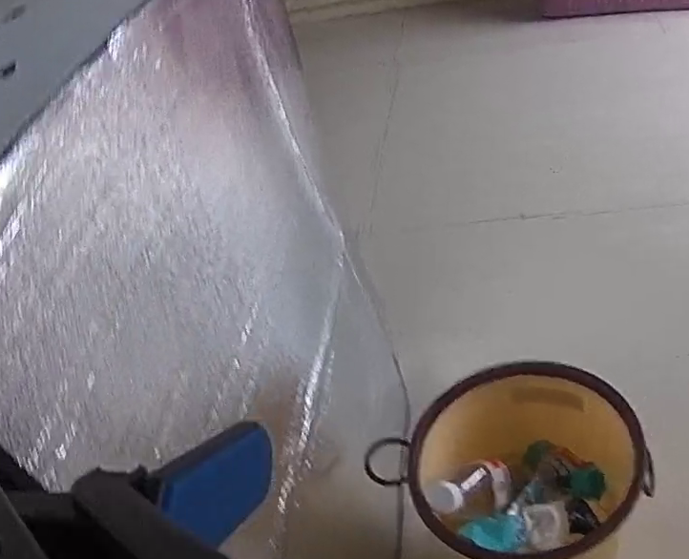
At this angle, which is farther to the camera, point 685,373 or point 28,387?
point 685,373

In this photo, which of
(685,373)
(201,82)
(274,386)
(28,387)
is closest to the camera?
(28,387)

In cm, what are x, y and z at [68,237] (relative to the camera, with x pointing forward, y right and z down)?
(40.0, -16.6, -2.3)

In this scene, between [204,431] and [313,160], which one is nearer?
[204,431]

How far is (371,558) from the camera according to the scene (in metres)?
0.850

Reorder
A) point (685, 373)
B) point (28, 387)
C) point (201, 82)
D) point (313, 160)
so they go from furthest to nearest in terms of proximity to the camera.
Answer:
point (685, 373) > point (313, 160) > point (201, 82) > point (28, 387)

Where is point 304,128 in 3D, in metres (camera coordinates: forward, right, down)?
(0.823, -0.050, -0.176)

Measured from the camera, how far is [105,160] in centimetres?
44.1

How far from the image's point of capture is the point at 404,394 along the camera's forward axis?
1099 millimetres

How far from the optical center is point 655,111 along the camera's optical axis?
1.547 meters

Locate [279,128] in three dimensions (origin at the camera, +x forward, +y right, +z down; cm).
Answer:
(73.2, -7.1, -15.6)

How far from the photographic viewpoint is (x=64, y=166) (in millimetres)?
398

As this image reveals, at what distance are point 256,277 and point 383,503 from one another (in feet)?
1.378

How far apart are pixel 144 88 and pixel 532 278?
92.0 centimetres

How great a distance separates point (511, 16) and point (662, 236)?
1138 millimetres

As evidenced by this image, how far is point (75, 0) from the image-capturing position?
1.881 ft

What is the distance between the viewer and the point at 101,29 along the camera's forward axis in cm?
47.3

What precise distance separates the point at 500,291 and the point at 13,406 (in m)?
1.017

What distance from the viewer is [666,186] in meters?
1.346

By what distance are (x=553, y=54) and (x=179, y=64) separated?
1574 millimetres

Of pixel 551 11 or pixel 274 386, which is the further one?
pixel 551 11

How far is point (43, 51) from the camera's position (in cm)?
47.7

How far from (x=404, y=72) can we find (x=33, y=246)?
1729 millimetres
